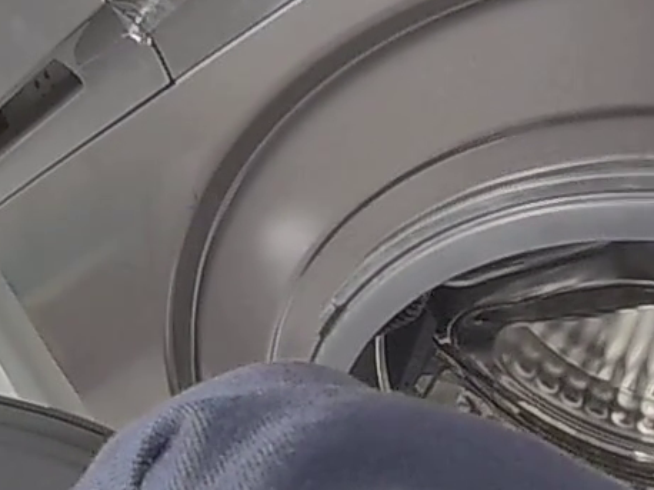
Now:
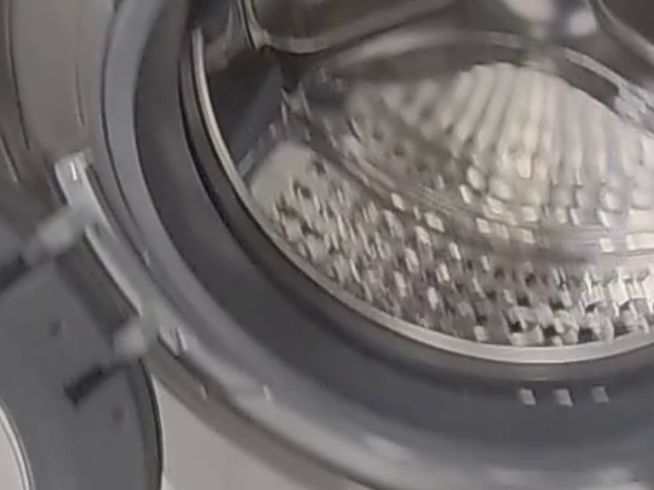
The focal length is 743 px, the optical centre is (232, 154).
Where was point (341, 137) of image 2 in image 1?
[495, 375]
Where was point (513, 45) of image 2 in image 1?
out of view
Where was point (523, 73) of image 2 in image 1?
out of view
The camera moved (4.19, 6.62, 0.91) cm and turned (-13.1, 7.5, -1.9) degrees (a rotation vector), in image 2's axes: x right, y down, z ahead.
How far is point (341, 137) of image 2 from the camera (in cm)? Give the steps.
In image 1: (495, 375)
Lens distortion: too large to triangulate
Depth ≈ 66.6 cm
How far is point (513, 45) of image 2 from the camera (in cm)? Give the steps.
In image 1: out of view, so can't triangulate
Depth ≈ 53.2 cm
